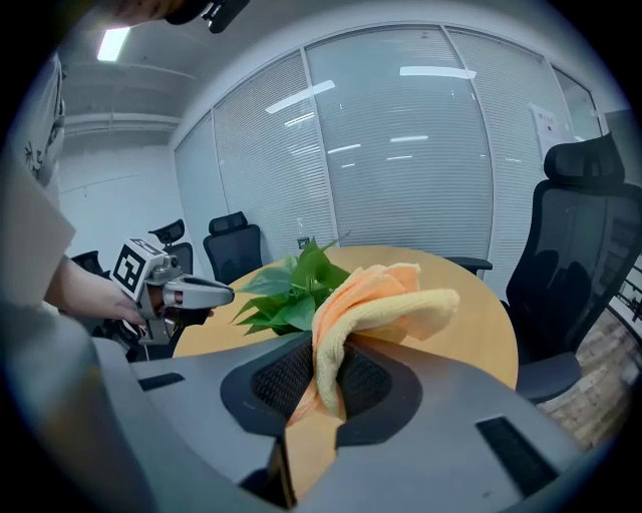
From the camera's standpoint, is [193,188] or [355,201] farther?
[193,188]

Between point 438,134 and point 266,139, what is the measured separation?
1.221 meters

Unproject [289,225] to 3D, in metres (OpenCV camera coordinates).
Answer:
(-0.272, -0.238, 1.177)

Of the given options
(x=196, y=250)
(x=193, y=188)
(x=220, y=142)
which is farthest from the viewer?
(x=196, y=250)

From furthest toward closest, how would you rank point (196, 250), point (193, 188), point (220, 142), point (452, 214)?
point (196, 250) → point (193, 188) → point (220, 142) → point (452, 214)

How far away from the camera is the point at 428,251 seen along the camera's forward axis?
3.002ft

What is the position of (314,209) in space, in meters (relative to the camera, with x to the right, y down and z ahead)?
(-0.066, -0.332, 1.066)

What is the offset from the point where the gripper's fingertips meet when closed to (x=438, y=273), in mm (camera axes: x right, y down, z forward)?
(416, 8, 355)

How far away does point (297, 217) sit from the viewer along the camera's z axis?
113.1 centimetres

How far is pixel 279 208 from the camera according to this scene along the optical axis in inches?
45.40

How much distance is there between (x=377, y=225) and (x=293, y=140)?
2.818 ft

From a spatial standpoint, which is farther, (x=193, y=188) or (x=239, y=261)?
(x=193, y=188)

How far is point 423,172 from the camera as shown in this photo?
76.8 cm

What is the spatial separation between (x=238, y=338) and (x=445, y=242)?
3.942ft

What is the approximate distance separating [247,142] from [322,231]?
102.4 centimetres

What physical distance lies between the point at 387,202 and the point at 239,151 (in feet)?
4.309

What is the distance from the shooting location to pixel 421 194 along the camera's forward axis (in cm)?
81.7

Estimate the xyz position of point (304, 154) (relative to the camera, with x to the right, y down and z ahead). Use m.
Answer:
(-0.134, -0.711, 0.947)

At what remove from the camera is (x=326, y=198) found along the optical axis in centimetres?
101.2

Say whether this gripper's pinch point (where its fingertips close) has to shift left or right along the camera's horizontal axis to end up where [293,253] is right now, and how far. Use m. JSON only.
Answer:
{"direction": "left", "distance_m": 0.246}

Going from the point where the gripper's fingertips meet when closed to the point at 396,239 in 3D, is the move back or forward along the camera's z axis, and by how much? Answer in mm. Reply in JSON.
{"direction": "forward", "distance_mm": 856}

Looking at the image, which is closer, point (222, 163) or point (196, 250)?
point (222, 163)

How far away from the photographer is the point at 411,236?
3.030 ft

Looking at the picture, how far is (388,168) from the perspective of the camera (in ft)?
2.723

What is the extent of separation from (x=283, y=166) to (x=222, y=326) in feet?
3.574

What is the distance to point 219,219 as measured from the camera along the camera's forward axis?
46.28 inches

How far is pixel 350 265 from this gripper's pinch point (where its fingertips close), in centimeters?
57.8
